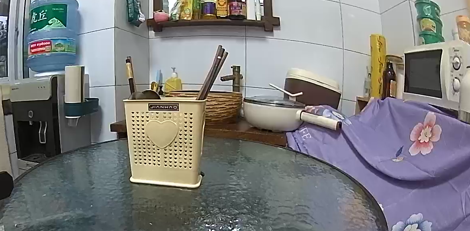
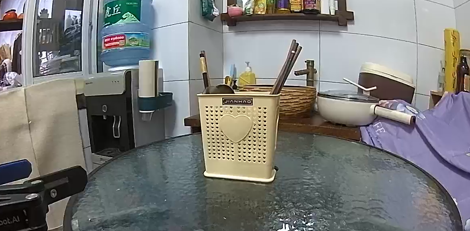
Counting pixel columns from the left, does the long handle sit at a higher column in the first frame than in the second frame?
no
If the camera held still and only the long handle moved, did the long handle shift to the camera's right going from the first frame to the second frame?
yes
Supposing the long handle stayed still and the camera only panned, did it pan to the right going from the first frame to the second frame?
no
